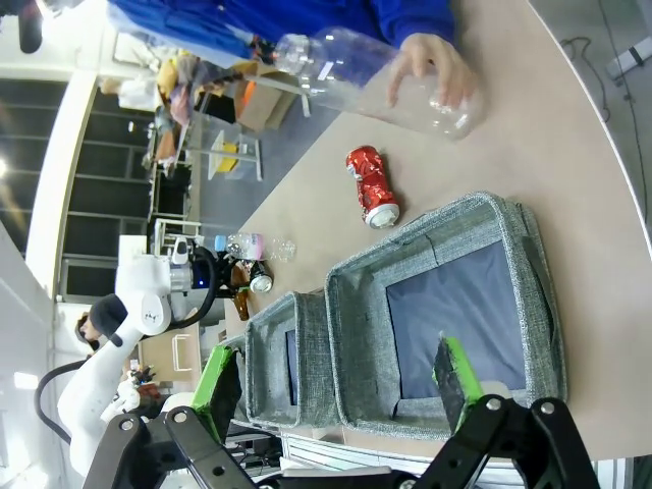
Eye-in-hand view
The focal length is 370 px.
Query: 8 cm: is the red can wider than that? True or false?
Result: False
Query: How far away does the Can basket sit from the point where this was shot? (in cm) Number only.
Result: 39.3
